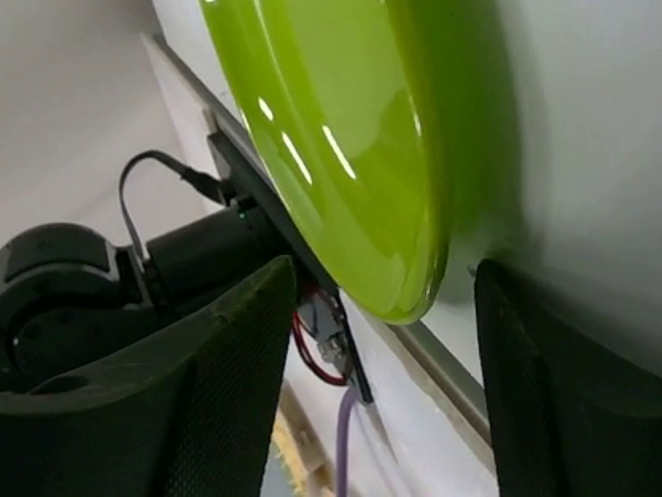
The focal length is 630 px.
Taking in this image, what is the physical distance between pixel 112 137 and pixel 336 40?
18.63 inches

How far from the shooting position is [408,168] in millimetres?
147

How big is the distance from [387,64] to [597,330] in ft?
0.24

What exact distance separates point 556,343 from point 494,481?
0.11 m

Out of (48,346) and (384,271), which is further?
(48,346)

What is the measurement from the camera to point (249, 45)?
210 mm

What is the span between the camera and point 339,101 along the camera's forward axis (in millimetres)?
173

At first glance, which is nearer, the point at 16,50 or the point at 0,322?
the point at 0,322

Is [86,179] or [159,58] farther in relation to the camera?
[86,179]

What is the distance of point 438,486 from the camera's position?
10.34 inches

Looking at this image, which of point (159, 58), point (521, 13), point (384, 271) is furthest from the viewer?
point (159, 58)

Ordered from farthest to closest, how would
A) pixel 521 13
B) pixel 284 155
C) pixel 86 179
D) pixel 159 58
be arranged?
pixel 86 179 > pixel 159 58 > pixel 284 155 > pixel 521 13

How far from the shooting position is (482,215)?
13.7 centimetres

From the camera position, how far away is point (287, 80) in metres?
0.20

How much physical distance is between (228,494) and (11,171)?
1.779 ft

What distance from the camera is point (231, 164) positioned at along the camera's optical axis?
1.225 feet

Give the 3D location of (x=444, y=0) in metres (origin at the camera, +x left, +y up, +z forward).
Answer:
(-0.022, 0.047, 0.114)

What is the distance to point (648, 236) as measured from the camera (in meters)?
0.09

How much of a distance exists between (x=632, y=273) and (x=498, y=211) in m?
0.04

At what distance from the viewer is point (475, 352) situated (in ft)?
0.58

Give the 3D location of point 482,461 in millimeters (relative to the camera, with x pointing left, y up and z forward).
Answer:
(-46, -64, 189)

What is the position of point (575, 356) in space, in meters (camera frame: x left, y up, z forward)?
(-0.035, -0.015, 0.086)

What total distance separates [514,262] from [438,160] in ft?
0.11
